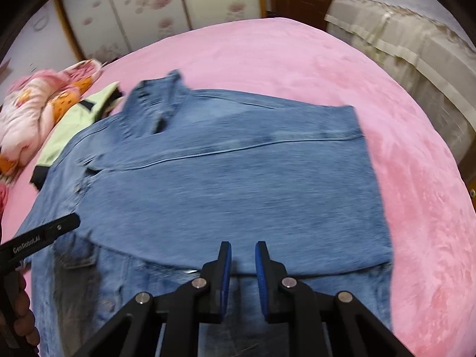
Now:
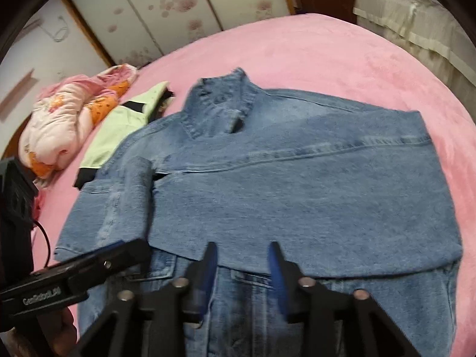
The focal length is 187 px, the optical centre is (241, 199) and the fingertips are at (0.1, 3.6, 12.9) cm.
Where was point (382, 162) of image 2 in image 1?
[293, 157]
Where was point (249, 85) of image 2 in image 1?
[178, 87]
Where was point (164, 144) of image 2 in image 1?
[103, 143]
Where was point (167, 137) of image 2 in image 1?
[106, 137]
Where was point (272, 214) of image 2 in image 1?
[171, 208]
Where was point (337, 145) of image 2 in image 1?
[246, 141]
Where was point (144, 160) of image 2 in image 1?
[83, 159]
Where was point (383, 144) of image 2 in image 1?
[299, 139]
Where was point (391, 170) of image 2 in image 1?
[302, 165]
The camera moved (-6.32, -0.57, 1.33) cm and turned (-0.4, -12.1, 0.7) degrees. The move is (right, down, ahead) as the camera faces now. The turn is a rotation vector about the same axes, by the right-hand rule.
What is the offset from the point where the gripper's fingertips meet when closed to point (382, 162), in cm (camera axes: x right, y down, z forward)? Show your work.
In image 1: (293, 157)
Lens distortion: too large to triangulate
Depth ≈ 15.6 cm
Right of the camera ≈ 15.2 cm
Down from the camera ≈ -3.9 cm
Offset = (right, down, depth) - fingertips = (15.2, -3.9, 15.6) - (0.1, 3.6, 12.9) = (15.1, -7.5, 2.7) cm
Would the fingertips close on that exact spot? no
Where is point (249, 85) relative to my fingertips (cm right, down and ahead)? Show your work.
In image 1: (178, 87)
Lens distortion: too large to triangulate
Depth ≈ 26.9 cm
Right of the camera ≈ 1.2 cm
Down from the camera ≈ -19.0 cm
Offset = (right, down, depth) - fingertips = (1.2, -19.0, 26.9) - (0.1, 3.6, 12.9) = (1.1, -22.6, 14.0) cm
Would the fingertips close on that exact spot? no
